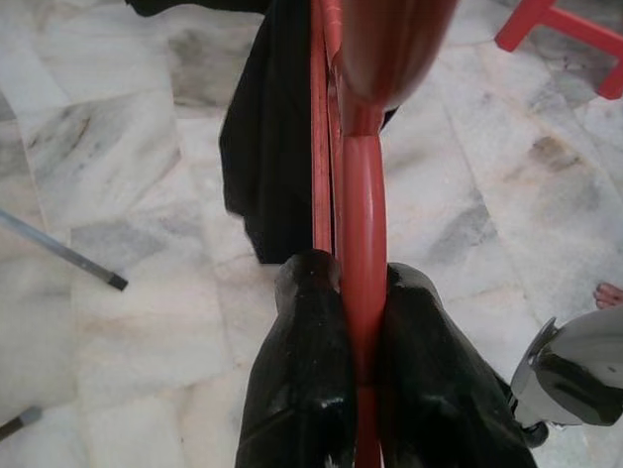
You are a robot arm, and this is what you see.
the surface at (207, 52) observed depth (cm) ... 97.9
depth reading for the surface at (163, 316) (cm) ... 75.5
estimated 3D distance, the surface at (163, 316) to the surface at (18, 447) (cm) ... 29.8
